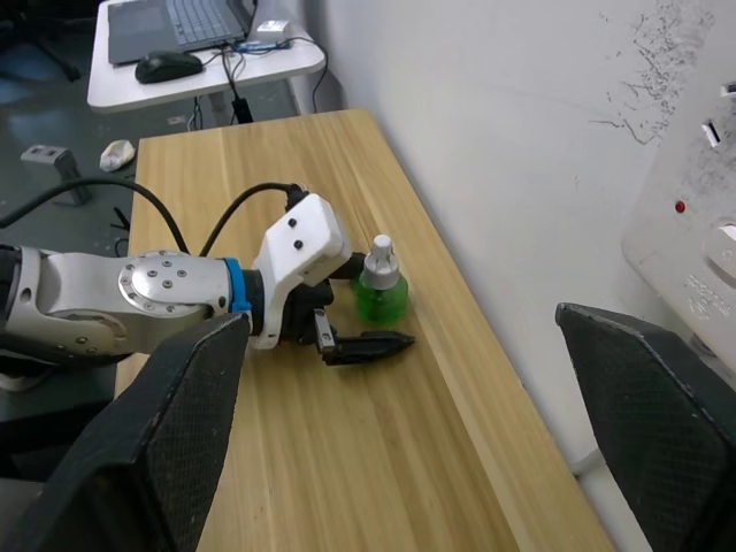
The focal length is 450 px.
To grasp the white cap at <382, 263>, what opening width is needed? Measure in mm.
28 millimetres
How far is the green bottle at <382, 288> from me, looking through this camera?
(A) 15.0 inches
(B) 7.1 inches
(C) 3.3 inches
(A)
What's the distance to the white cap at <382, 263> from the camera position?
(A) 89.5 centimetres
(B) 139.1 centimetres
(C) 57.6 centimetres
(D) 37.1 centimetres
(D)
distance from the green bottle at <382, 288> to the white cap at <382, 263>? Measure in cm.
2.3 centimetres
